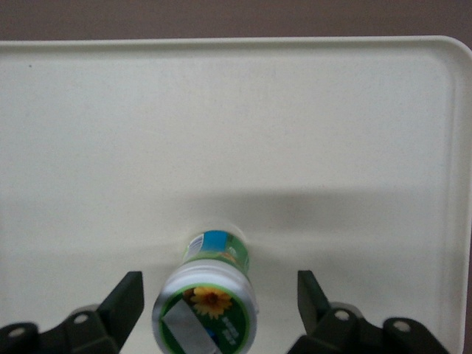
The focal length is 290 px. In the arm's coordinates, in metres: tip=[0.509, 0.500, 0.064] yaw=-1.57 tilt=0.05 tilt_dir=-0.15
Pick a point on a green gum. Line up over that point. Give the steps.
Green gum: pixel (210, 302)
Going straight down, the gripper lands at: (221, 275)
Error right in the picture ≈ -0.005 m
Error up in the picture ≈ -0.011 m
Picture right, in the arm's axes = (cos(yaw), sin(yaw)) = (cos(-1.57), sin(-1.57)) = (0.001, -1.000)
Picture up, in the arm's axes = (-sin(yaw), cos(yaw)) = (1.000, 0.001)
Move = error right * picture right + error up * picture up = -0.005 * (0.001, -1.000) + (-0.011) * (1.000, 0.001) = (-0.011, 0.005) m
Goal = tip + move = (0.509, 0.500) + (-0.011, 0.005) = (0.498, 0.505) m
Distance to move = sqrt((-0.011)^2 + 0.005^2) = 0.012 m
Lined up already (within 0.02 m)? 0.012 < 0.02, so yes
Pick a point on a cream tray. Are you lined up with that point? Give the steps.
Cream tray: pixel (222, 111)
Going straight down, the gripper lands at: (221, 275)
Error right in the picture ≈ -0.002 m
Error up in the picture ≈ 0.098 m
Picture right, in the arm's axes = (cos(yaw), sin(yaw)) = (cos(-1.57), sin(-1.57)) = (0.001, -1.000)
Picture up, in the arm's axes = (-sin(yaw), cos(yaw)) = (1.000, 0.001)
Move = error right * picture right + error up * picture up = -0.002 * (0.001, -1.000) + 0.098 * (1.000, 0.001) = (0.098, 0.002) m
Goal = tip + move = (0.509, 0.500) + (0.098, 0.002) = (0.607, 0.502) m
Distance to move = sqrt(0.098^2 + 0.002^2) = 0.098 m
Lined up (within 0.02 m)? 0.098 >= 0.02, so no
